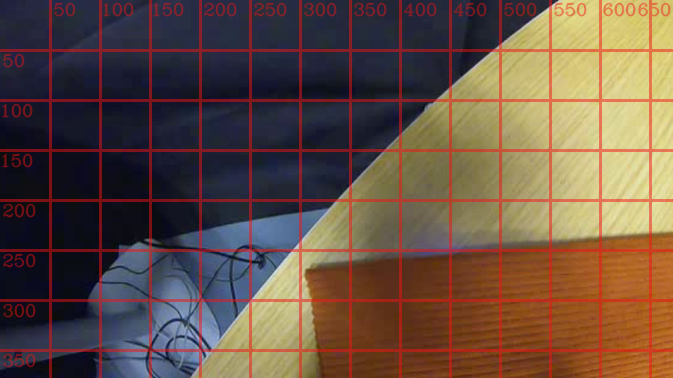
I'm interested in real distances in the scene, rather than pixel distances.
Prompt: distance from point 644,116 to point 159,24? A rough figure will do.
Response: I get 20 in.

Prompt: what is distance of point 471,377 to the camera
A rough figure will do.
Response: Approximately 4 in.

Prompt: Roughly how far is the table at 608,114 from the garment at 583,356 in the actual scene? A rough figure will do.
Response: 4 in

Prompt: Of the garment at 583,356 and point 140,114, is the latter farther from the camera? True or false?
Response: true

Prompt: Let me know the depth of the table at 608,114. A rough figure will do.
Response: That's 5 in.

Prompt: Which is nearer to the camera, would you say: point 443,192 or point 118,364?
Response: That's point 443,192.

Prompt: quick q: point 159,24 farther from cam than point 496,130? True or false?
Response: true

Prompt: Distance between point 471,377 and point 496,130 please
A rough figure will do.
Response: 4 in or so.

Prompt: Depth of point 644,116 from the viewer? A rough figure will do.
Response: Looks like 5 in.

